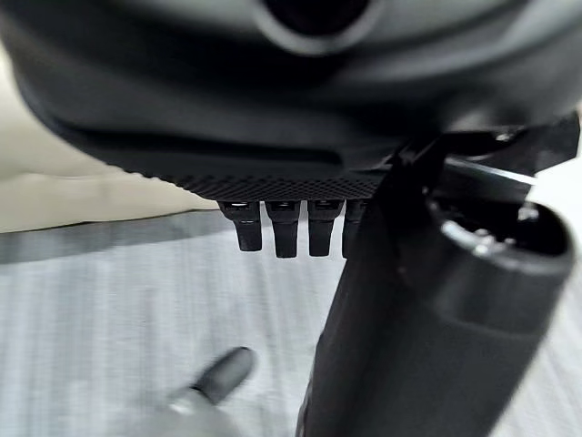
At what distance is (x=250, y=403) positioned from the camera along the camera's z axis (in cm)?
53.6

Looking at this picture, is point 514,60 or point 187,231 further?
point 187,231

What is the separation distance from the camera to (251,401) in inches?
21.12

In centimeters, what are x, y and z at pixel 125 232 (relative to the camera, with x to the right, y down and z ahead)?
(-41.4, 0.8, 64.0)

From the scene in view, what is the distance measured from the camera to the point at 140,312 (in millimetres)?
580

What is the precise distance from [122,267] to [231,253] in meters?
0.23

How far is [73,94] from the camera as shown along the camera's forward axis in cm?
5.0

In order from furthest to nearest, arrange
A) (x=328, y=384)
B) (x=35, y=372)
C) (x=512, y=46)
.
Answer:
1. (x=35, y=372)
2. (x=328, y=384)
3. (x=512, y=46)

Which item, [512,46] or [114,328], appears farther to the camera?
[114,328]

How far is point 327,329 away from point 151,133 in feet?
0.21

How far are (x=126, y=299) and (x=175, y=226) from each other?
186 mm

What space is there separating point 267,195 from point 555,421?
910 millimetres

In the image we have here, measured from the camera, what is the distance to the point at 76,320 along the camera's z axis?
561mm

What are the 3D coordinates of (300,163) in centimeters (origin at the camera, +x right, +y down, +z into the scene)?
(-0.1, -1.6, 6.5)

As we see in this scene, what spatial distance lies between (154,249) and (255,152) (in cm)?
66.5

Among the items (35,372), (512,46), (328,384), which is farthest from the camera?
(35,372)

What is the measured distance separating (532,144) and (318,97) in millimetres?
42

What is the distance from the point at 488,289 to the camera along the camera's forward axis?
0.148 feet

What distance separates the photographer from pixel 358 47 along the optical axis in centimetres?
4.0

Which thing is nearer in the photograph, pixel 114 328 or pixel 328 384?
pixel 328 384

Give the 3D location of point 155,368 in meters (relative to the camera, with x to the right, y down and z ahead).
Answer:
(-0.290, 0.271, 0.539)

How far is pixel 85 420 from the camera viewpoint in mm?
490

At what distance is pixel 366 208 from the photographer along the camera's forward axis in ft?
0.23
